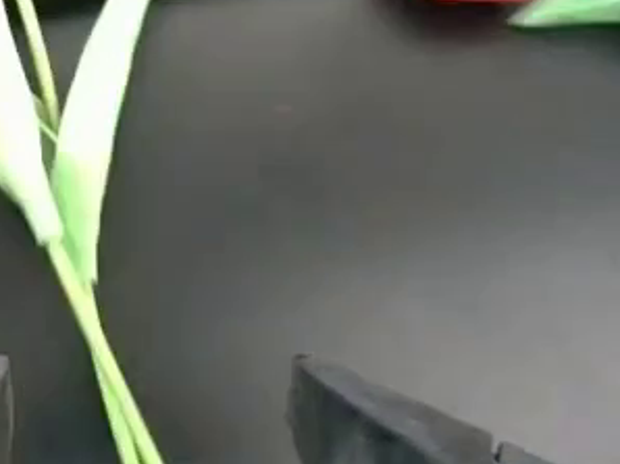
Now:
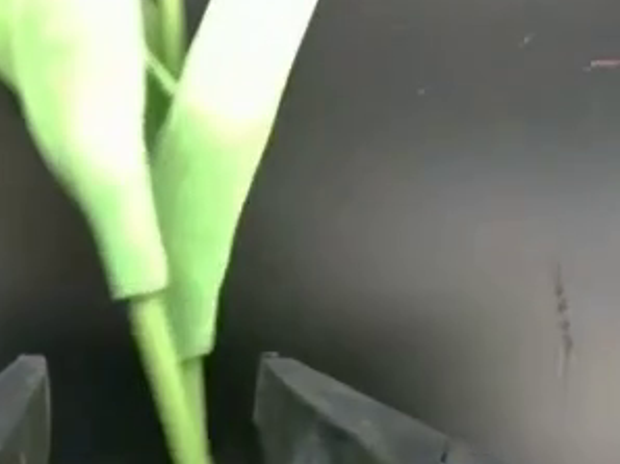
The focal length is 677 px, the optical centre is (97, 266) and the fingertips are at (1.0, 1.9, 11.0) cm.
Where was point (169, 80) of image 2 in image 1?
[53, 134]
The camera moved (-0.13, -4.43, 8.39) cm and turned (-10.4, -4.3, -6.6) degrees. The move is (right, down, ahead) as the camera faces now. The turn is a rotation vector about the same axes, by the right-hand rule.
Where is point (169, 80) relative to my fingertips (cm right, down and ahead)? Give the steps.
Same point in image 1: (53, 134)
Lens distortion: small
Without the rotation = (53, 134) rotated by (10.4, 4.3, 6.6) degrees = (127, -1)
Shift in y = -1 − 80 = -81 px
Pixels from centre = -1 − 266 = -267 px
Depth = (focal length × move down − pixels from centre × move ahead) / shift = (677 × (-4.43) − (-267) × 8.39) / (-81) = (-2999.11 − (-2240.13)) / (-81) = -758.98 / (-81) = 9.4 cm
Right of the camera = (x − centre x) × depth / focal length = (169 − 97) × 9.4 / 677 = 1.0 cm
Down from the camera = (y − centre y) × depth / focal length = (80 − 266) × 9.4 / 677 = -2.6 cm
From the fingertips = (right, down, depth) − fingertips = (1.0, -2.6, 9.4) − (1.0, 1.9, 11.0) = (0.0, -4.5, -1.6) cm
Is that point where the fingertips would close? no
